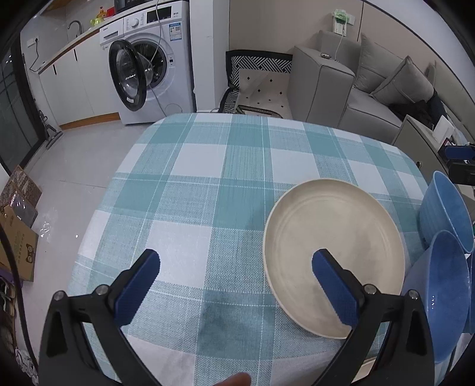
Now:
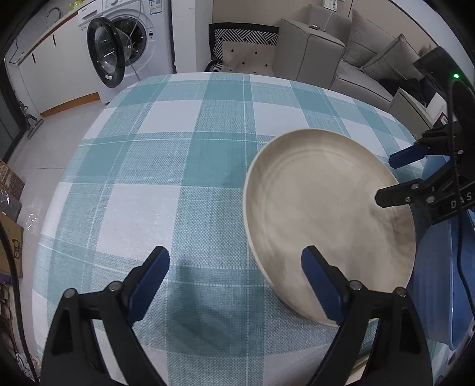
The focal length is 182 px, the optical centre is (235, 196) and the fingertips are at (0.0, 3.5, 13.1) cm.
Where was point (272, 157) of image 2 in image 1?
[287, 203]
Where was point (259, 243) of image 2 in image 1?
[274, 273]
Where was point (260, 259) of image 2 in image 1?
[274, 285]
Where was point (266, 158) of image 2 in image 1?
[282, 205]
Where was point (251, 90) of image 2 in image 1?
[269, 135]
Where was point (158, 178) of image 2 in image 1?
[192, 219]
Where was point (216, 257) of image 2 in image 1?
[240, 284]
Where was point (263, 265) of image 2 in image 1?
[275, 290]
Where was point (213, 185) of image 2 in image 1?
[238, 228]
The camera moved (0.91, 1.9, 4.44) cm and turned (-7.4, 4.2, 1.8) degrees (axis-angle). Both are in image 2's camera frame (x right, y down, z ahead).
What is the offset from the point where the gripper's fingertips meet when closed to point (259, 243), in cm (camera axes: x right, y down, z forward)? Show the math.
In image 1: (274, 273)
Lens distortion: small
Without the rotation = (274, 273) rotated by (7.4, -4.2, -1.8) degrees = (261, 245)
Disparity in x = 261 − 259 = 2 px, too small to triangulate
Depth ≈ 13.1 cm
Right of the camera = (x − centre x) × depth / focal length = (259 − 235) × 13.1 / 182 = 1.7 cm
Down from the camera = (y − centre y) × depth / focal length = (243 − 196) × 13.1 / 182 = 3.4 cm
From the fingertips = (right, down, depth) − fingertips = (1.7, 3.4, 13.1) − (0.0, 3.5, 13.1) = (1.7, -0.1, 0.0) cm
Would closing now pinch that exact spot? yes
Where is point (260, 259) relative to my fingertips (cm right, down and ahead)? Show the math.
In image 1: (274, 285)
Lens distortion: too large to triangulate
Depth ≈ 11.6 cm
Right of the camera ≈ 1.7 cm
Down from the camera ≈ 4.2 cm
From the fingertips = (right, down, depth) − fingertips = (1.7, 4.2, 11.6) − (0.0, 3.5, 13.1) = (1.7, 0.7, -1.5) cm
Would closing now pinch that exact spot? yes
